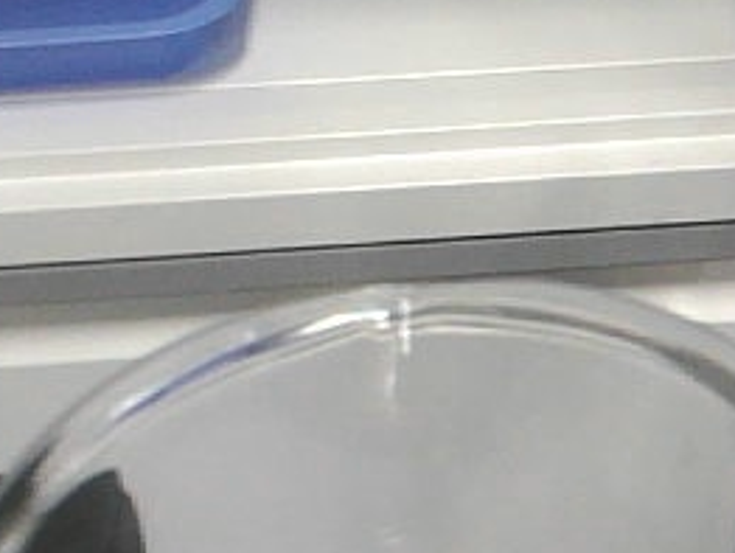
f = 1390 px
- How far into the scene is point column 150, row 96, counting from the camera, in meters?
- Point column 150, row 96 lies at roughly 0.583 m from the camera.
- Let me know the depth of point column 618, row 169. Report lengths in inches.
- Point column 618, row 169 sits 20.0 in from the camera.
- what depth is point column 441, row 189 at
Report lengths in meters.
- From the viewpoint of this photo, point column 441, row 189 is 0.513 m away.
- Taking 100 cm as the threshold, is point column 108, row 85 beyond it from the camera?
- No
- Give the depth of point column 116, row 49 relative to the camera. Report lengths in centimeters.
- The estimated depth of point column 116, row 49 from the camera is 57.3 cm.
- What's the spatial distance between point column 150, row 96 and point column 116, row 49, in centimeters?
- The 3D distance between point column 150, row 96 and point column 116, row 49 comes to 2.4 cm.
